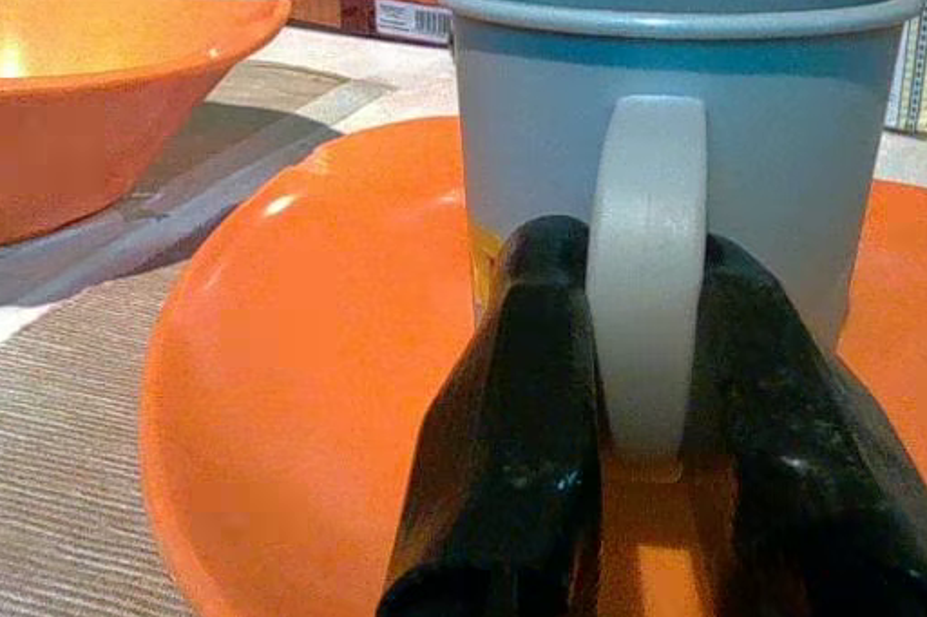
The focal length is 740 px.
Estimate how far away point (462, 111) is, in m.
0.136
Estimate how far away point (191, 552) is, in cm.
9.7
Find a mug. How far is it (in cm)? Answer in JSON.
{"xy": [679, 132], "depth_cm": 9.2}
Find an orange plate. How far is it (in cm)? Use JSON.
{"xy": [279, 384], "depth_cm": 14.0}
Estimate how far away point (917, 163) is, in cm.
32.9
